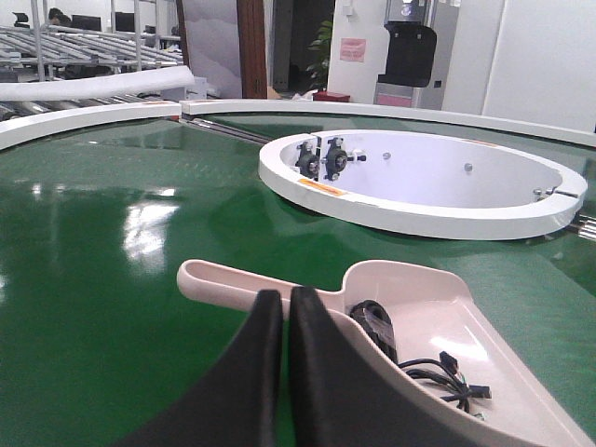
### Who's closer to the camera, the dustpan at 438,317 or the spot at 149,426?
spot at 149,426

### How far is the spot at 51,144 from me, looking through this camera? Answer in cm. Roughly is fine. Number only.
96

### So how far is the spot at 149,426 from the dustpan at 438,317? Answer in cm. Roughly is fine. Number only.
42

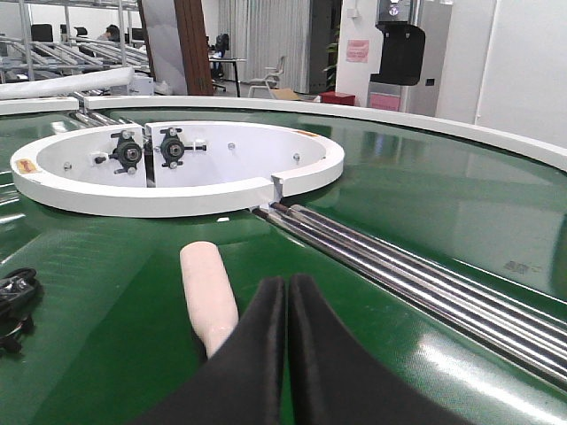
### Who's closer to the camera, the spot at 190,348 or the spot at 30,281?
spot at 190,348

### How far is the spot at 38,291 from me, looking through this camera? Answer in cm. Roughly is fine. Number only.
45

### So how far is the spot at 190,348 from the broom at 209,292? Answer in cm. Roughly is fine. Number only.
6

